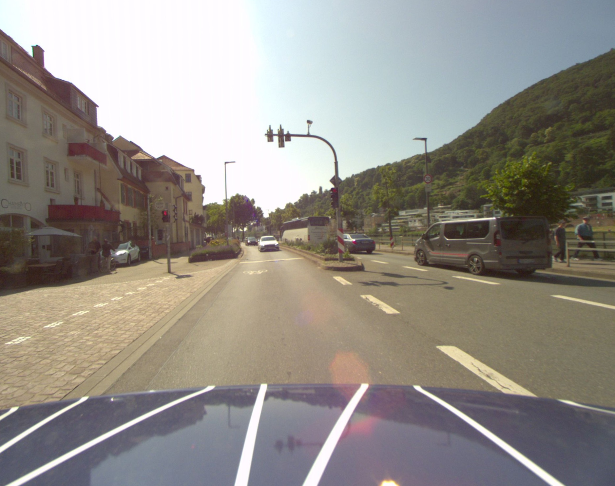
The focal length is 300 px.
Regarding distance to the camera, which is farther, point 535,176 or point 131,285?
point 535,176

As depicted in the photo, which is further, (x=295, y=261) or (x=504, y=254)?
(x=295, y=261)

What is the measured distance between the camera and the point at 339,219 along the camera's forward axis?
3898 centimetres

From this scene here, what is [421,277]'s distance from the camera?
37.0 ft

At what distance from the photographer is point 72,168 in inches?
730

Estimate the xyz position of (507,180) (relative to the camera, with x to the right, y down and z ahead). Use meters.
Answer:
(9.48, -3.07, 16.09)

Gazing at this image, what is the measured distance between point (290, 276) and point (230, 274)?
2985 mm

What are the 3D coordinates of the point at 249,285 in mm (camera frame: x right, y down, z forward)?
(-1988, 1387, 9606)

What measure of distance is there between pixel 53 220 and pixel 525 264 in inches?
883

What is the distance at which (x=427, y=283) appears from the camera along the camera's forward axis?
9.84 metres

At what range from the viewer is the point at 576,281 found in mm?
10584

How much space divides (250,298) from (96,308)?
375 centimetres

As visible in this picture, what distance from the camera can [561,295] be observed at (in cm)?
848

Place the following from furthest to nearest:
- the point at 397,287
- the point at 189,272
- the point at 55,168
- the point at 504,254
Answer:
the point at 55,168, the point at 189,272, the point at 504,254, the point at 397,287

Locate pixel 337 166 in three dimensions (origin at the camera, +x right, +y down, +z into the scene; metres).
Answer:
(1.09, -3.12, 12.36)

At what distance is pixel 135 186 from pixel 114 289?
67.8ft

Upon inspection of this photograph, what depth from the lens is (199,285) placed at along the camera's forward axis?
978 centimetres

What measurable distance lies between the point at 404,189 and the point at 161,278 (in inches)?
862

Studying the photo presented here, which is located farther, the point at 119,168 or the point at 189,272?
the point at 119,168

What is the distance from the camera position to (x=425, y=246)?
13667 millimetres

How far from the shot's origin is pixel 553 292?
8.92 metres

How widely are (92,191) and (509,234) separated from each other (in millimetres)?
25798

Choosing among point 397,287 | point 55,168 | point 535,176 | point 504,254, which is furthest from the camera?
point 55,168
